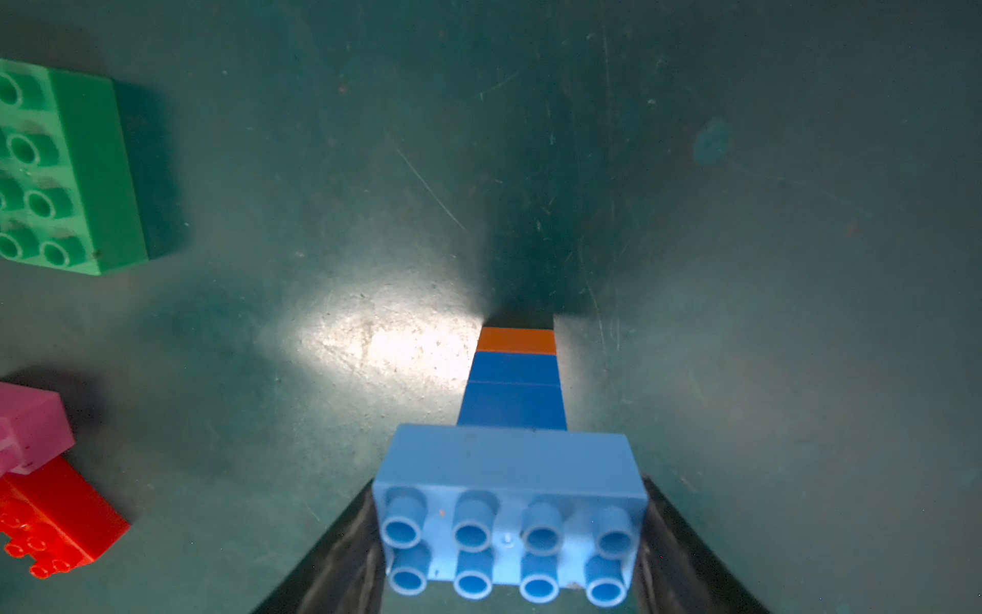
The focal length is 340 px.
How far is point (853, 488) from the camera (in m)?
0.171
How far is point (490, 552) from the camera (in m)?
0.080
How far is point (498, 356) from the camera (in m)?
0.131
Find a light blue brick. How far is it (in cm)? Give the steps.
Position in the image: (465, 469)
Opposite edges: (377, 506), (641, 521)
Size in the image = sqrt((641 - 377)^2 + (521 - 506)^2) = 264 px
Actual size ≈ 5.9 cm
Distance from the camera = focal length * actual size / size in the image = 340 * 5.9 / 264 = 7.6 cm
